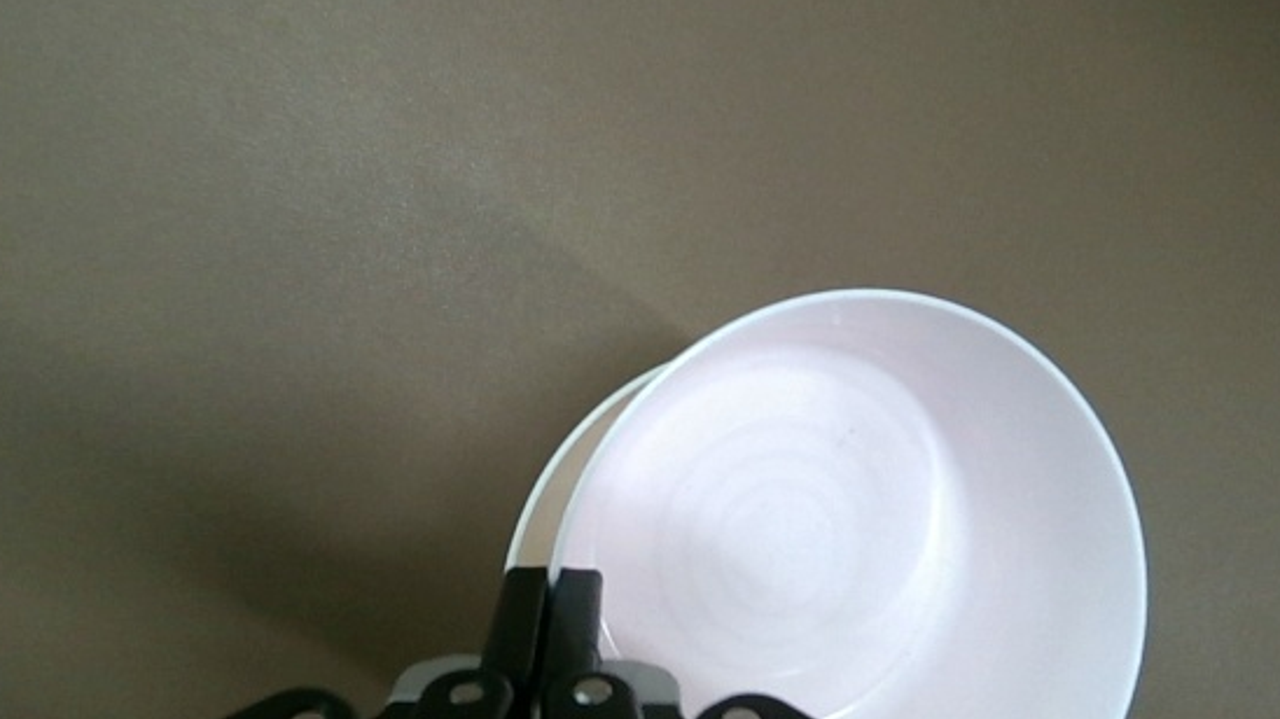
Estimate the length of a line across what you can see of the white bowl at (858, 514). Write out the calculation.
True size: about 12.0 cm
Edges: (582, 424), (1142, 624)
Size in the image = sqrt((1142 - 582)^2 + (624 - 424)^2) = 595 px
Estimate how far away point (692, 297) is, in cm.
25.0
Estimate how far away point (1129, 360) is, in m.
0.281
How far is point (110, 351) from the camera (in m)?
0.217
